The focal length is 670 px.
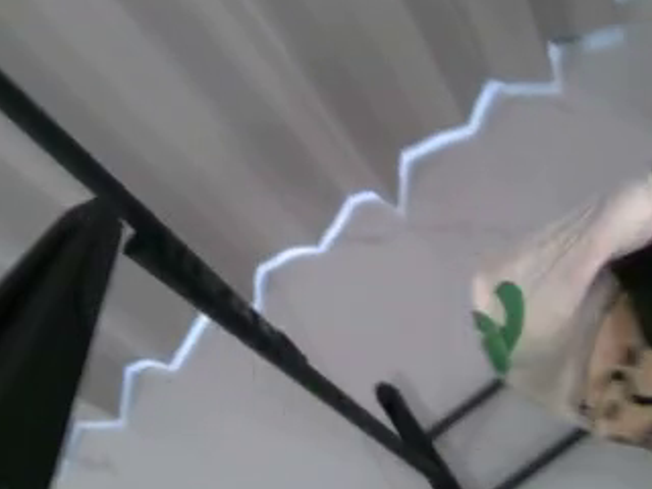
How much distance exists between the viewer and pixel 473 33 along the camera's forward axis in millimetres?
1342

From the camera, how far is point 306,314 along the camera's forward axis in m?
1.394

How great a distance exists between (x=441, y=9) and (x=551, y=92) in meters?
0.324

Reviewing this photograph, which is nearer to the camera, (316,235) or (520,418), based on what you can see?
(520,418)

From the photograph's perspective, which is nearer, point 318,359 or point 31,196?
point 31,196

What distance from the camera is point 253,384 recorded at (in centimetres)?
135.4

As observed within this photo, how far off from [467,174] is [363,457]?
61.7 centimetres

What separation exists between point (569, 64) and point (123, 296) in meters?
1.064

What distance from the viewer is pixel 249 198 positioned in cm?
134.9

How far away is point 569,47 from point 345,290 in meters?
0.725

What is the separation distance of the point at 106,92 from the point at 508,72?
33.03 inches

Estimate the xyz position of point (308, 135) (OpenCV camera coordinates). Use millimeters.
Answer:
(-35, -218, 1323)

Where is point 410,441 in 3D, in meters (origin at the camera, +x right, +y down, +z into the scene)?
(0.141, 0.328, 1.116)

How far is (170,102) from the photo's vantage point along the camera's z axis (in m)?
1.148

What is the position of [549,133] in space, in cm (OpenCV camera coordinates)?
(45.7, -22.8, 136.4)

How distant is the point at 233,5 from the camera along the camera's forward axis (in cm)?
109.1

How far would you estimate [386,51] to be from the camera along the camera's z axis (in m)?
1.277

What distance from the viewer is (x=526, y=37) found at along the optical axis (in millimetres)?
1346

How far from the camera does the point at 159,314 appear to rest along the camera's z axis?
1416mm

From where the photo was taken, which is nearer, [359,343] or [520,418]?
[520,418]

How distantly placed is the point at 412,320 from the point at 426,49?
534 millimetres
